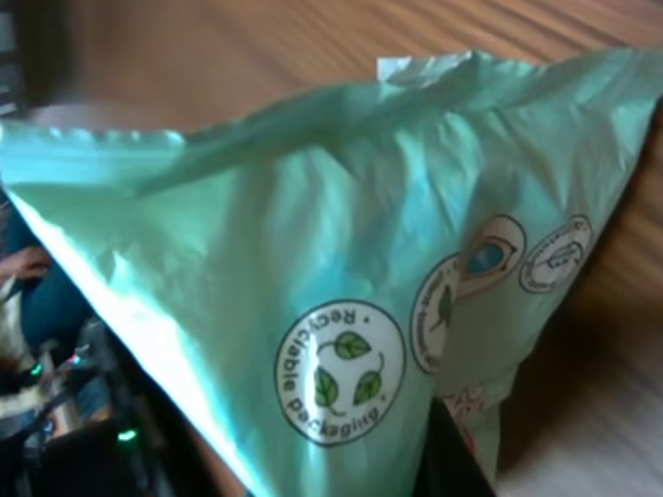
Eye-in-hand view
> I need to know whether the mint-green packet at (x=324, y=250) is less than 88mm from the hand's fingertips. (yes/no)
Yes.
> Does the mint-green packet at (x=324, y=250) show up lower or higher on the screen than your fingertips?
Higher.
